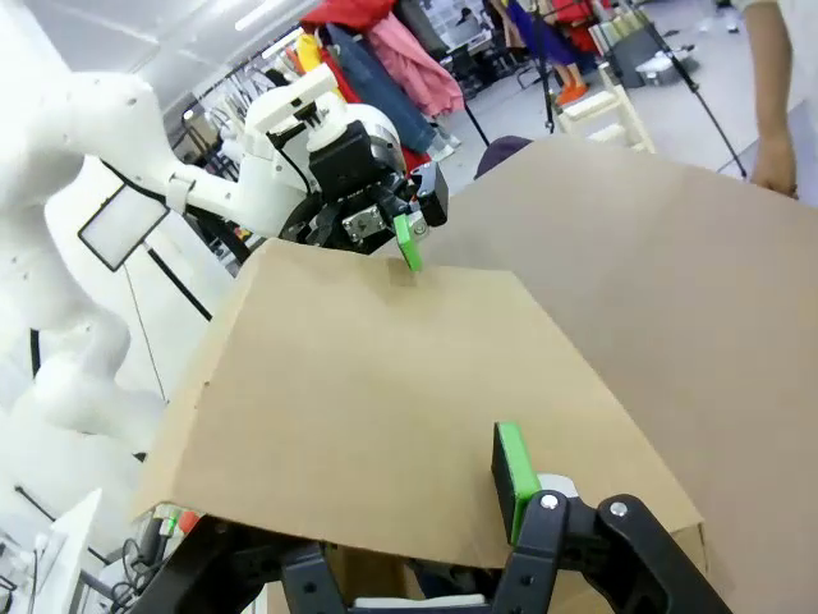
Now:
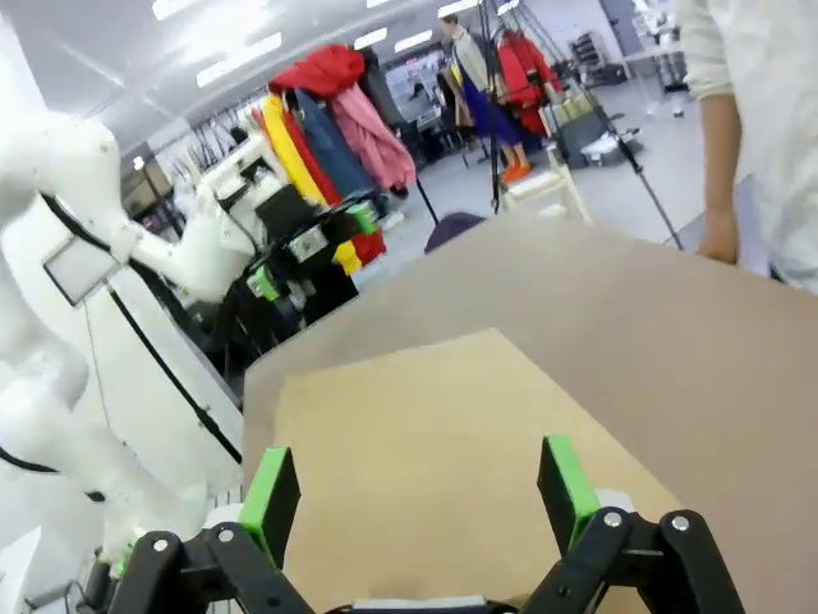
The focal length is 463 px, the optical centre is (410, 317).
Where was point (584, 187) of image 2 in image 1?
[641, 106]
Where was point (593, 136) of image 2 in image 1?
[647, 54]
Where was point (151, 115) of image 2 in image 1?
[192, 67]
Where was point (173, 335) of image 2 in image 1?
[226, 281]
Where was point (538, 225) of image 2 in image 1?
[583, 150]
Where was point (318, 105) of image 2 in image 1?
[354, 38]
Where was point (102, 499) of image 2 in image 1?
[148, 460]
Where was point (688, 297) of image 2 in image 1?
[744, 234]
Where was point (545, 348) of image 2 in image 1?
[585, 291]
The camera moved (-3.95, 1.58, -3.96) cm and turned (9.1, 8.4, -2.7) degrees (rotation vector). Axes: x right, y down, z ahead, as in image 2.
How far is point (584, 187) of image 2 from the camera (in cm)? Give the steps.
Match in image 1: (641, 106)
Lens distortion: too large to triangulate
Estimated depth ≈ 311.1 cm
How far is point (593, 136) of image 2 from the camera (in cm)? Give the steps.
Match in image 1: (647, 54)
Lens distortion: too large to triangulate
Estimated depth ≈ 312.3 cm
